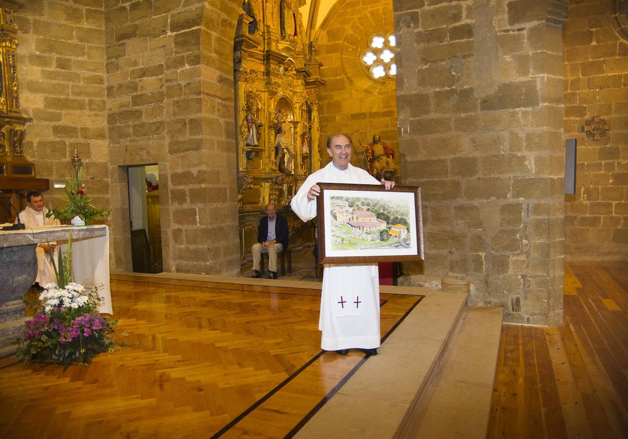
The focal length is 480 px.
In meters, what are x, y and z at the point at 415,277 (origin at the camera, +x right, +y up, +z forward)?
(1.38, -0.79, 6.58)

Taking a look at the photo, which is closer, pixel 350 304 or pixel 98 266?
pixel 350 304

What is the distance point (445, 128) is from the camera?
20.3 feet

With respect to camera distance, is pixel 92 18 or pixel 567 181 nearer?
pixel 567 181

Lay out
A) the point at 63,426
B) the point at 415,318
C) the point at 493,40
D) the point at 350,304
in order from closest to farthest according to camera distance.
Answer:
the point at 63,426 < the point at 350,304 < the point at 415,318 < the point at 493,40

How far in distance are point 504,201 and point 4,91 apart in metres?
7.47

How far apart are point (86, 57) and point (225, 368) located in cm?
702

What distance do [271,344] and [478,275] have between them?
120 inches

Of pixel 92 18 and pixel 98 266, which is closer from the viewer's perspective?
pixel 98 266

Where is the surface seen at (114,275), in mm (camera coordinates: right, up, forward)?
(-3237, -914, 7863)

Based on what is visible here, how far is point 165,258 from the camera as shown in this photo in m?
8.21

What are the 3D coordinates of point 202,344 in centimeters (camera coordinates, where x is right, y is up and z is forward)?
(-99, -111, 430)

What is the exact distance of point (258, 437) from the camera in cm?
267

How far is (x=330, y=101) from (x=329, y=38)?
1.71m

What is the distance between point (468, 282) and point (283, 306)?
230 centimetres

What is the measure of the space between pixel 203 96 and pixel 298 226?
462cm

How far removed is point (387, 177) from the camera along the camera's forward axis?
40.6 feet

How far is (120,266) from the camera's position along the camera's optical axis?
8719 millimetres

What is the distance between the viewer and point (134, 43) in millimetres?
8297

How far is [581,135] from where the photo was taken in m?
10.7

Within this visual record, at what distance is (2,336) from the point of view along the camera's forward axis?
164 inches

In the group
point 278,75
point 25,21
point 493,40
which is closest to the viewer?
point 493,40

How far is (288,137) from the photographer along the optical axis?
443 inches
